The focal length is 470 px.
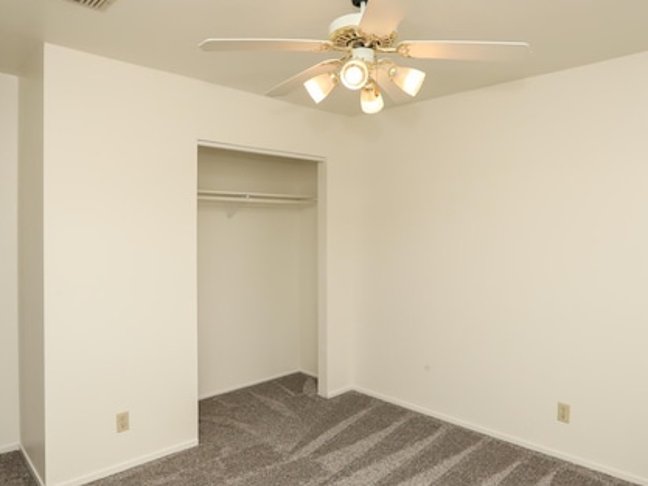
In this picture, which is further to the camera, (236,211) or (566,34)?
(236,211)

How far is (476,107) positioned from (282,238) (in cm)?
224

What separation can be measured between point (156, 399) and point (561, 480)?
8.22ft

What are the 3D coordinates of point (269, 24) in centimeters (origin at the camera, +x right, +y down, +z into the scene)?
(-26, -106, 225)

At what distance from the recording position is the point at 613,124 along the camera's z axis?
2.72m

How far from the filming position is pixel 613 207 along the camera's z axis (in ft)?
8.97

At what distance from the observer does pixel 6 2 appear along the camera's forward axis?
2.09 metres

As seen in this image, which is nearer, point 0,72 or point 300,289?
point 0,72

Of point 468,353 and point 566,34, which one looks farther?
point 468,353

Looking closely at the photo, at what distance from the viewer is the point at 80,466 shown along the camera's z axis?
2748 mm

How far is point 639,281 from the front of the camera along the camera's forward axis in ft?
8.68

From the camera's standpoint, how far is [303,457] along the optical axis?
9.93 ft

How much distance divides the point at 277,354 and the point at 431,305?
1.76 meters

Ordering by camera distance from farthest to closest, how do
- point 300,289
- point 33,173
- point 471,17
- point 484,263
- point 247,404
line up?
point 300,289 → point 247,404 → point 484,263 → point 33,173 → point 471,17

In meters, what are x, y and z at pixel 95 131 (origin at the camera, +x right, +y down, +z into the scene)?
(-1.32, -0.65, 2.75)

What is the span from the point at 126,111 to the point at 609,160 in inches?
115

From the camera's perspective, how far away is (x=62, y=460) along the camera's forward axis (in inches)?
106

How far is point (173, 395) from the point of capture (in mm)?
3126

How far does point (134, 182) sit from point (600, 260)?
113 inches

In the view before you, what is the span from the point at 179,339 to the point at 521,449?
239 cm

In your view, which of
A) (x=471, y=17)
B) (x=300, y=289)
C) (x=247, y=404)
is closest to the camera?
(x=471, y=17)

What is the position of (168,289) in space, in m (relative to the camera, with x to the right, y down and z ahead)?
(-1.01, 0.30, 3.10)

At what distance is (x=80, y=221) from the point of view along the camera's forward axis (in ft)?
8.90
